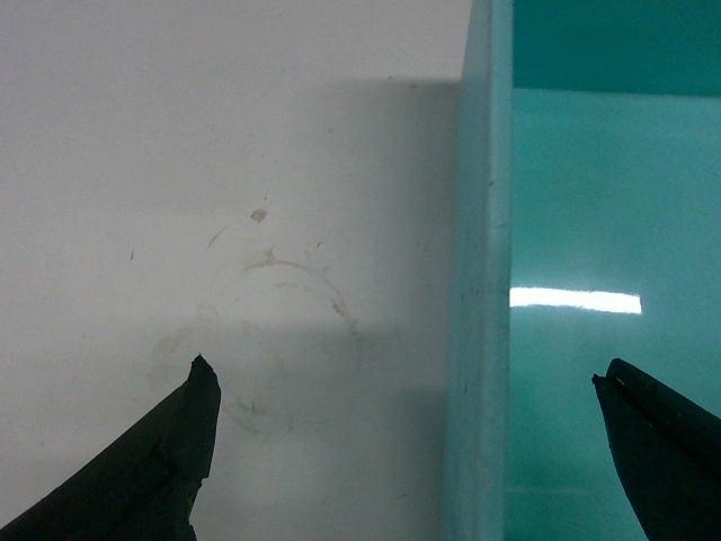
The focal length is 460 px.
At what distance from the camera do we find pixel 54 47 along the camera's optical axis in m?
0.202

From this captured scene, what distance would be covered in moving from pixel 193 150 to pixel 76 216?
5.4cm

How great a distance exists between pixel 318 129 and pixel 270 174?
27 mm

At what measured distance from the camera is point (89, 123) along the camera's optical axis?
0.193m

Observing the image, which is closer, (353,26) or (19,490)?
(19,490)

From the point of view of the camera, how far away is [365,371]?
16.9 centimetres

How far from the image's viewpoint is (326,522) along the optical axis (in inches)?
6.33

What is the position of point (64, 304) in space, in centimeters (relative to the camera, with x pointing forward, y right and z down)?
(17.7, -12.0, 0.9)

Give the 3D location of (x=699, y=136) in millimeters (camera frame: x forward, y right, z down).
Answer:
(180, 129, -57)

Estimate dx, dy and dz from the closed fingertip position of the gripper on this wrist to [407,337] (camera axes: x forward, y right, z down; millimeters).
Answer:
(70, 5, -2)

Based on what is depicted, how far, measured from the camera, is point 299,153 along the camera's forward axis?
18.6 cm

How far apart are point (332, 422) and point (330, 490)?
2.4 cm

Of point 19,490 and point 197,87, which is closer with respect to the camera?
point 19,490

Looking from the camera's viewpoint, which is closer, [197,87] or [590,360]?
[590,360]

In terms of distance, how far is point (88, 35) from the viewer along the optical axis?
20.2 centimetres

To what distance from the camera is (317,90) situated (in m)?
0.192

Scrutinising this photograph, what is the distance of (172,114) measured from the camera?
192mm

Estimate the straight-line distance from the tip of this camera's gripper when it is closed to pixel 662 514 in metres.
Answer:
0.051

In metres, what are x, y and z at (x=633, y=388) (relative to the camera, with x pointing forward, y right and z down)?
(0.091, 0.052, 0.021)

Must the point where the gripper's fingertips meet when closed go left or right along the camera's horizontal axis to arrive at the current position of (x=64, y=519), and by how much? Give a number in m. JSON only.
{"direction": "left", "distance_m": 0.049}

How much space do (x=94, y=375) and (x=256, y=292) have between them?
6.8 cm

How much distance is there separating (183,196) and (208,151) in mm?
22

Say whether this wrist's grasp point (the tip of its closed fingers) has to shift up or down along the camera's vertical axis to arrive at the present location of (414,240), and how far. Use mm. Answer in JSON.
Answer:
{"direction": "up", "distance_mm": 38}

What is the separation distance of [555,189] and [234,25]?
0.508 feet

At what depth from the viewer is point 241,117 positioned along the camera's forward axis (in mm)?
191
